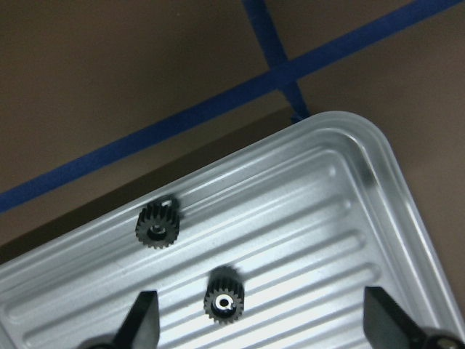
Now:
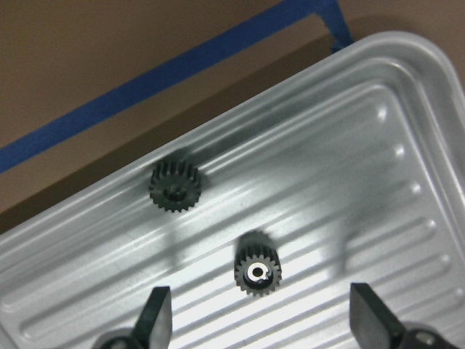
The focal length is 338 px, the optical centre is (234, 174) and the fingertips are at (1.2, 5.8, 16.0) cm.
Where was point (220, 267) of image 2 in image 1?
[193, 296]
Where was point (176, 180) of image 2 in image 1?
[158, 222]
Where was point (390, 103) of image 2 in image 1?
[340, 165]
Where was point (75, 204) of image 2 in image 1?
[75, 236]
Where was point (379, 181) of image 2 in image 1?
[330, 229]
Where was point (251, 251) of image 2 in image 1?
[219, 284]
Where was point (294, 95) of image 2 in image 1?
[260, 155]
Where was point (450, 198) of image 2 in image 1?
[392, 247]
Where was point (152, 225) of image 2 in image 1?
[138, 257]
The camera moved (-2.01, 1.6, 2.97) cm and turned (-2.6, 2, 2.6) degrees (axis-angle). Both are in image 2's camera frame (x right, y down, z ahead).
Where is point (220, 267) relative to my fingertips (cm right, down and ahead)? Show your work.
Match in image 1: (193, 296)
Lens distortion: small
With the camera's turn undone = (193, 296) rotated by (2.6, -2, -2.6) degrees = (187, 281)
Parallax in x = 187 − 220 = -33 px
Pixels from centre = 187 − 234 = -47 px
Depth = (focal length × move right − pixels from centre × move ahead) / parallax = (338 × (-2.01) − (-47) × 2.97) / (-33) = (-679.38 − (-139.59)) / (-33) = -539.79 / (-33) = 16.4 cm
Right of the camera = (x − centre x) × depth / focal length = (220 − 234) × 16.4 / 338 = -0.7 cm
Down from the camera = (y − centre y) × depth / focal length = (267 − 174) × 16.4 / 338 = 4.5 cm
From the fingertips = (right, down, depth) − fingertips = (-0.7, 4.5, 16.4) − (1.2, 5.8, 16.0) = (-1.9, -1.3, 0.4) cm
Would the fingertips close on that exact spot? maybe
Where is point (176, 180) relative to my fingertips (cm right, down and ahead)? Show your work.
Match in image 1: (158, 222)
Lens distortion: small
With the camera's turn undone = (158, 222) rotated by (2.6, -2, -2.6) degrees = (148, 210)
Parallax in y = 210 − 180 = 30 px
Pixels from centre = 210 − 174 = 36 px
Depth = (focal length × move down − pixels from centre × move ahead) / parallax = (338 × 1.6 − 36 × 2.97) / 30 = (540.8 − 106.92) / 30 = 433.88 / 30 = 14.5 cm
Right of the camera = (x − centre x) × depth / focal length = (176 − 234) × 14.5 / 338 = -2.5 cm
Down from the camera = (y − centre y) × depth / focal length = (180 − 174) × 14.5 / 338 = 0.3 cm
From the fingertips = (right, down, depth) − fingertips = (-2.5, 0.3, 14.5) − (1.2, 5.8, 16.0) = (-3.7, -5.5, -1.5) cm
Would the fingertips close on that exact spot? no
